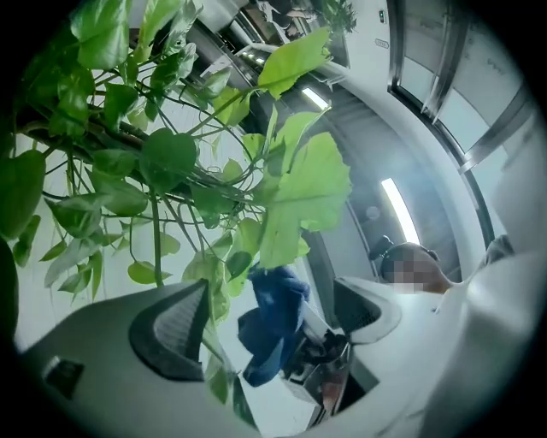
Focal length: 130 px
### Kindly provide the distance between the point at (281, 120) and the point at (365, 256). Answer in centimetres. A rough figure will do. Write numbers in words.
three hundred twenty-seven centimetres

### Kindly provide the distance between the point at (373, 270) and the point at (214, 222). Answer in centimetres. A rough figure will do. Write numbers in words.
two hundred eight centimetres

### Kindly provide the distance between the point at (206, 221) and the point at (253, 223). Answer in centimetres. A rough figure will do. Write numbers in words.
eleven centimetres

### What depth does the camera see the point at (214, 222) at? Answer in centimetres. A rough figure will do. Write numbers in words.
twenty-six centimetres

### At what distance from the camera does the point at (352, 221) appear? Answer in centimetres. A rough figure will do. Write numbers in words.
one hundred seventy-three centimetres

### please estimate depth for the point at (373, 270)
Answer in centimetres. A rough figure will do. Write numbers in words.
one hundred forty-seven centimetres

### Okay, the point at (206, 221) versus the point at (365, 256): which one's closer to the camera?
the point at (206, 221)

